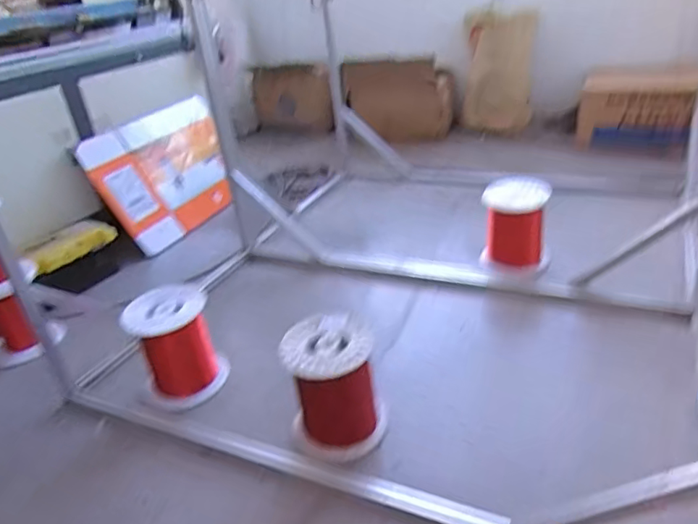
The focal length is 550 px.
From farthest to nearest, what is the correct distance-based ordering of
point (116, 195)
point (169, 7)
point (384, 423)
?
point (169, 7)
point (116, 195)
point (384, 423)

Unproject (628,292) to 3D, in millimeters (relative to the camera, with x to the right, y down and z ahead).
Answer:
(746, 82, 1478)

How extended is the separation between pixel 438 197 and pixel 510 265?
712 millimetres

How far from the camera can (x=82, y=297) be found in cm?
192.2

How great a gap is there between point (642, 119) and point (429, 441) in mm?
1934

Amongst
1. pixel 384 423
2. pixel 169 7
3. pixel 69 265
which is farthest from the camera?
pixel 169 7

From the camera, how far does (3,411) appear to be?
140.4 centimetres

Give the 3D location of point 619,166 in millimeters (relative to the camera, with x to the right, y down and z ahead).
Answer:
(1241, -437, 2544)

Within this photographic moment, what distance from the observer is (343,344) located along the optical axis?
114.9 centimetres

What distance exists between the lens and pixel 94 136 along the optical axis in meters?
2.142

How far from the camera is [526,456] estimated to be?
44.20 inches

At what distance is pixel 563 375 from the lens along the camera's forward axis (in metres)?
1.307

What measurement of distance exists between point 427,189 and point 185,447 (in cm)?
157.6

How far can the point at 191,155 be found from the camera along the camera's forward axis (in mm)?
2425

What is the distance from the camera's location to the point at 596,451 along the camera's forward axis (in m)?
1.102

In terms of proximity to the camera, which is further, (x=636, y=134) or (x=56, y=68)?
(x=636, y=134)

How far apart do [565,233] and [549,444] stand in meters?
1.782

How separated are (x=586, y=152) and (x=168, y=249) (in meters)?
1.914

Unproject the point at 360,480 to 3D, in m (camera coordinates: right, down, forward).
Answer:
(0.022, 0.439, 1.111)

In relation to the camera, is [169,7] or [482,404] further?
[169,7]

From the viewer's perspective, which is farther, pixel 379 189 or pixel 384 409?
pixel 379 189

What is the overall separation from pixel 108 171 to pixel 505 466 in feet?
5.457

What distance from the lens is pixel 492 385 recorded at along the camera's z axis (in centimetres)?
132.0
